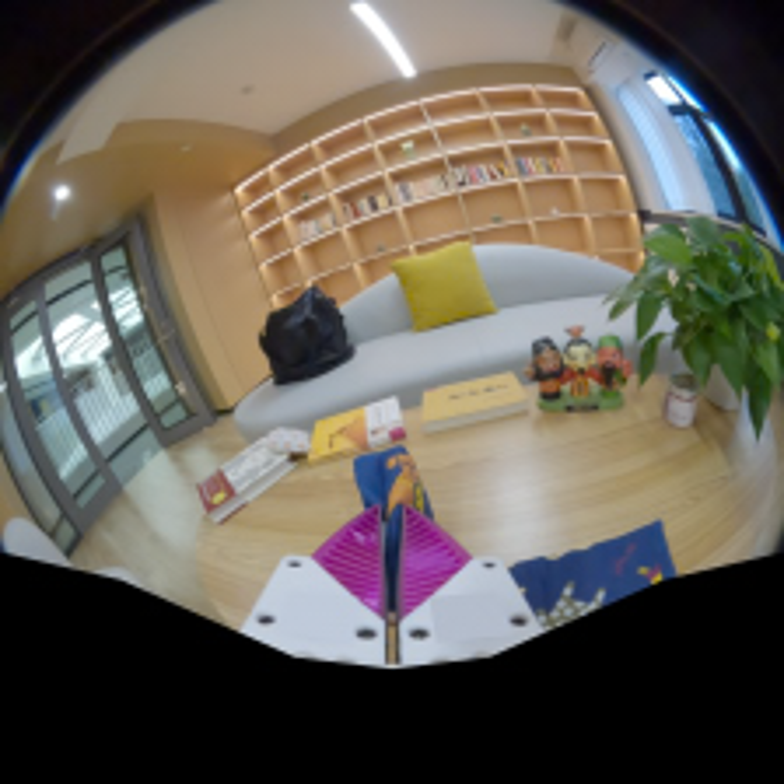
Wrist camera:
the black bag breadth (m): 0.36
the yellow cushion depth (from camera) (m): 1.34
sensor-to-black bag distance (m): 1.18
